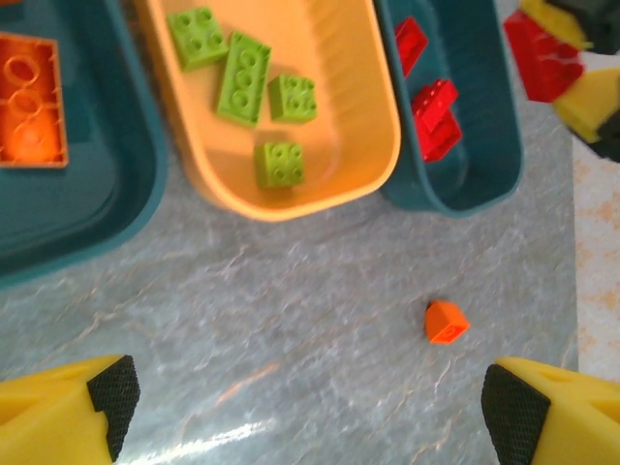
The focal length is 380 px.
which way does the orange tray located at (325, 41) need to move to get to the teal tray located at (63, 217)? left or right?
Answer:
left
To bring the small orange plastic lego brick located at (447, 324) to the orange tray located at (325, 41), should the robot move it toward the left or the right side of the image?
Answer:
left
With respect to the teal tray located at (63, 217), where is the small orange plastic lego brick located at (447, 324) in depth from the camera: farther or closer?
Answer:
farther
